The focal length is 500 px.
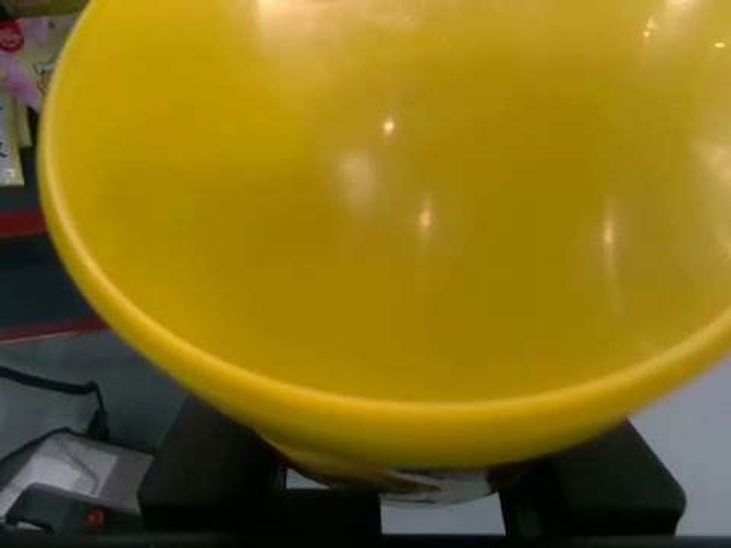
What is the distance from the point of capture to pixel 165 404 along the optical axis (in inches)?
43.35

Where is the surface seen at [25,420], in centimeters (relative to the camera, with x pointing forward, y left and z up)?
(102.5, 72.3, -31.2)

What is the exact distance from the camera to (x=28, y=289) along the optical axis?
1035 millimetres

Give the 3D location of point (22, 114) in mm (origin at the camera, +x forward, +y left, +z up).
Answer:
(717, 512, 237)

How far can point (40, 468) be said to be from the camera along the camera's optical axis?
2.675 feet

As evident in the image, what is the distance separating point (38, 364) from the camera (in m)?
1.083

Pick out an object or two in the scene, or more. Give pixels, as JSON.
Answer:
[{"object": "yellow lid", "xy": [418, 213]}]

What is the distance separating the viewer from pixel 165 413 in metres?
1.095

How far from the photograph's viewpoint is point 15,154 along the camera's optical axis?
0.695 metres

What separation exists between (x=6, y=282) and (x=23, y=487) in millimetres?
457

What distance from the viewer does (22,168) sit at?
69.9 cm

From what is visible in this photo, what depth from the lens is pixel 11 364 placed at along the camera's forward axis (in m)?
1.068
